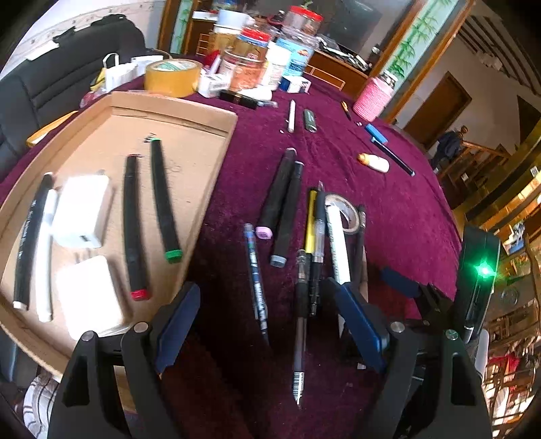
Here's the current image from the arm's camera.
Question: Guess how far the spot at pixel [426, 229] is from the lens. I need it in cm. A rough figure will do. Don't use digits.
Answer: Thirty-four centimetres

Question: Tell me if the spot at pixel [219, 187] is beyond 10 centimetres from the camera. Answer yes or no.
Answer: Yes

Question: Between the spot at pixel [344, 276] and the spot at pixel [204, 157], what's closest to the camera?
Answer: The spot at pixel [344, 276]

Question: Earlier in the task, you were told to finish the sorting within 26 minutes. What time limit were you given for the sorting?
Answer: 26 minutes

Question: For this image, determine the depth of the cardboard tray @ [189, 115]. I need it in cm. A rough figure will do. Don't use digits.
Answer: Twenty-three centimetres

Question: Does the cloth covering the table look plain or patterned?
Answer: The cloth looks plain, in a solid dark purple-red colour.

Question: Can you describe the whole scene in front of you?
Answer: You are looking at a table covered with a dark purple-red cloth, with a number of pens and markers lying on it. On the left is a shallow tray holding some pens and white objects, and jars and other containers stand towards the back. Black gripper fingers reach in from the bottom of the view.

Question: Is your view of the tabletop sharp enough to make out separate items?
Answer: Yes, the items on the tabletop are clear enough to tell apart.

